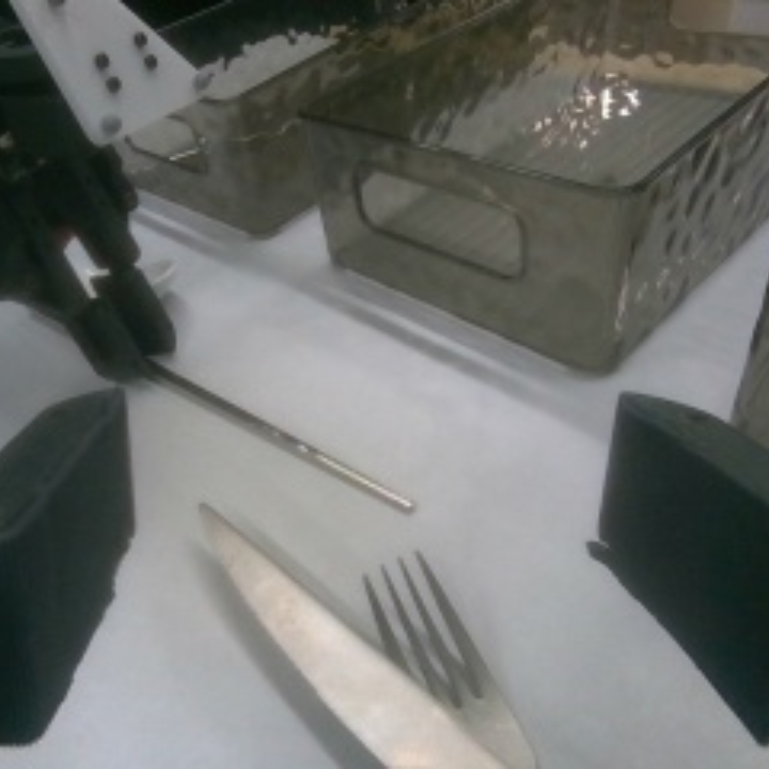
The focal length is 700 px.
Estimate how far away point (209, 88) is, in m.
0.484
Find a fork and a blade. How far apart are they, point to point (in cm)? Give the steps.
Fork: pixel (453, 671), depth ≈ 18.6 cm
Blade: pixel (395, 719), depth ≈ 16.9 cm
Gap in the image plane ≈ 1.8 cm
Depth gap = 18.6 - 16.9 = 1.7 cm
Straight-line distance = √(gap in the image plane² + depth gap²) = √(1.8² + 1.7²) = 2.5 cm
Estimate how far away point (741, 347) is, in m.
0.254
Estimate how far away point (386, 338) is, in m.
0.296
